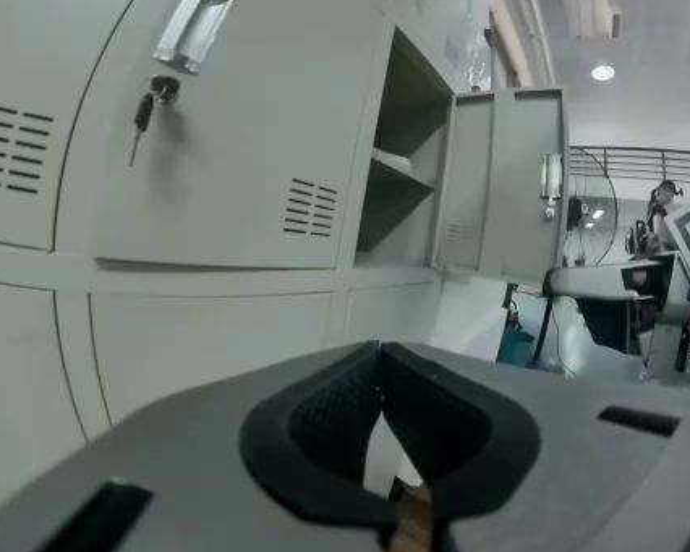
farther of pixel <455, 222> and pixel <481, 10>: pixel <481, 10>
pixel <306, 20>-to-pixel <418, 151> depth gap (mm): 375
pixel <507, 46> depth (from camera) (mm): 2493
